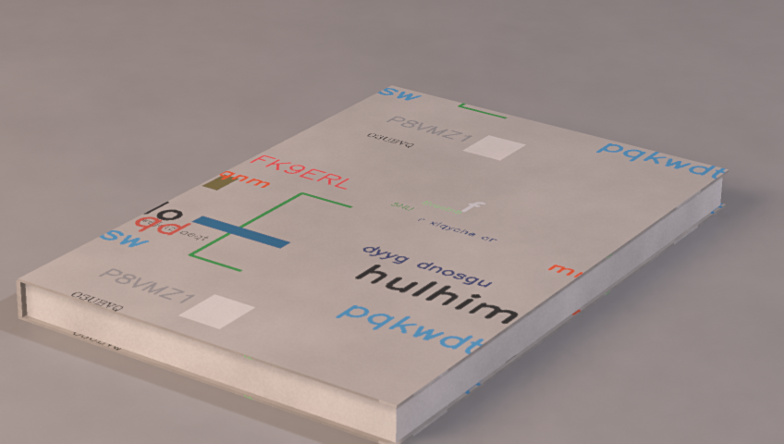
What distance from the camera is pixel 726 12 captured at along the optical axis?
1.132 m

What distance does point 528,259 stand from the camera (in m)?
0.828

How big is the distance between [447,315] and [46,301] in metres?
0.143

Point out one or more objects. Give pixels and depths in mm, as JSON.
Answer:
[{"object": "book", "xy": [376, 259], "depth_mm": 826}]

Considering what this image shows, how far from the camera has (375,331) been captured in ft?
2.539

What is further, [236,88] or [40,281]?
[236,88]

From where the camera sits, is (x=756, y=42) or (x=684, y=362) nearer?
(x=684, y=362)

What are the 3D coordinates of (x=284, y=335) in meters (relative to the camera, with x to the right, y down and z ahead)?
(-0.036, 0.038, 0.771)

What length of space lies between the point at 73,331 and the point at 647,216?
221mm

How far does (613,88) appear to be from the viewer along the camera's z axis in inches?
40.68

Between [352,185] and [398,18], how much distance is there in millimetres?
246

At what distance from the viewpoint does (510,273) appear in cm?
81.7

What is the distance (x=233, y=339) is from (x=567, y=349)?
119mm

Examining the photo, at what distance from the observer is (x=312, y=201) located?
2.865 feet

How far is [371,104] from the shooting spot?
0.967 metres

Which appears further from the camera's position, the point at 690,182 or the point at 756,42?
the point at 756,42

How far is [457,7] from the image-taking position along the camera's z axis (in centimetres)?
113.3

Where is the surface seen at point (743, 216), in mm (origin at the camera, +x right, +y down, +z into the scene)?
(139, -2, 904)
